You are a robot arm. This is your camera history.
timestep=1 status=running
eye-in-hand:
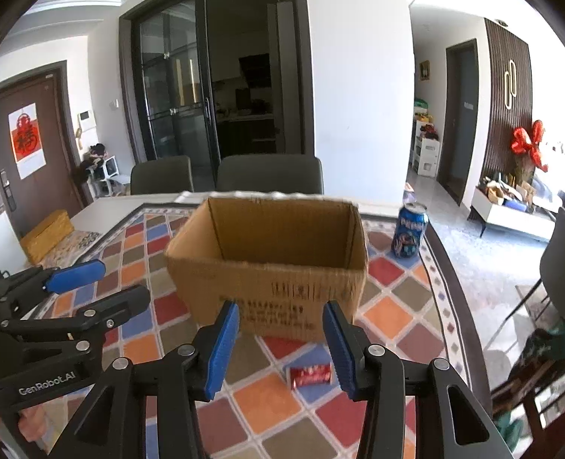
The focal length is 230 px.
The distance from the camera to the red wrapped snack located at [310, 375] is 239mm.
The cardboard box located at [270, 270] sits 220mm from the camera.
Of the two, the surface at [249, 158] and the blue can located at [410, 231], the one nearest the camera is the blue can located at [410, 231].
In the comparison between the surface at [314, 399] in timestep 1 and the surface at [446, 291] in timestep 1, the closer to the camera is the surface at [314, 399] in timestep 1.
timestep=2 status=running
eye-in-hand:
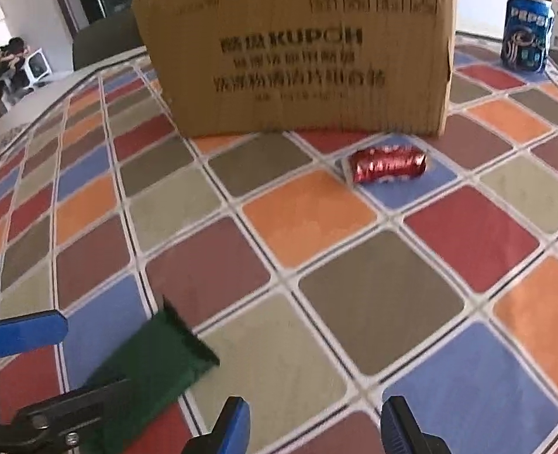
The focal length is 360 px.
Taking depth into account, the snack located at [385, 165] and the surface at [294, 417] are 163mm apart.
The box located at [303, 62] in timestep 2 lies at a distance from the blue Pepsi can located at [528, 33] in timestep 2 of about 310mm.
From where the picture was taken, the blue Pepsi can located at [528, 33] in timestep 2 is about 318mm away.
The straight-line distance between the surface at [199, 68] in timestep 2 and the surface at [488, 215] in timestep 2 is 238mm.
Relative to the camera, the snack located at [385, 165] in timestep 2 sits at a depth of 228mm.
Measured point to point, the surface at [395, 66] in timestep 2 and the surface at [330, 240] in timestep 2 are 137mm apart.
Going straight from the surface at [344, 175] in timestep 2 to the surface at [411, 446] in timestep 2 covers 191mm.
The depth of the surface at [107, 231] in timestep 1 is 621mm.
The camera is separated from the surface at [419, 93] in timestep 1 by 3094mm.
